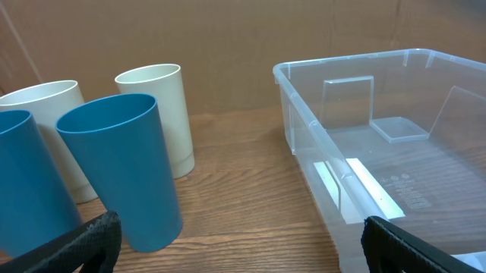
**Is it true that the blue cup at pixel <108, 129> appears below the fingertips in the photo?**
no

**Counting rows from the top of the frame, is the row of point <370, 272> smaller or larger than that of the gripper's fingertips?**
larger

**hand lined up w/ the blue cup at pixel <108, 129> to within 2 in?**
no

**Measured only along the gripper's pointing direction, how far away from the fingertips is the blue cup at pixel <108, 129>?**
about 11 cm

